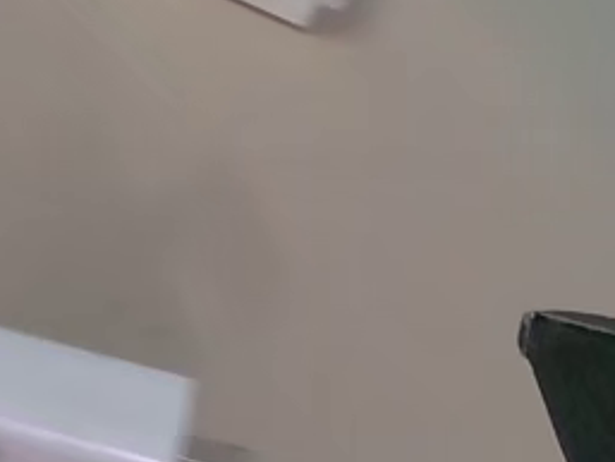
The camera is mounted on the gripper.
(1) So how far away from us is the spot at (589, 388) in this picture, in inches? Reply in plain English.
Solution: Maybe 3.7 in.
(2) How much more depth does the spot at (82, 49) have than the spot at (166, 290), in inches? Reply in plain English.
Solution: Something like 1.7 in.
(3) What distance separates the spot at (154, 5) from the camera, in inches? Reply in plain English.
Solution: 12.4 in.
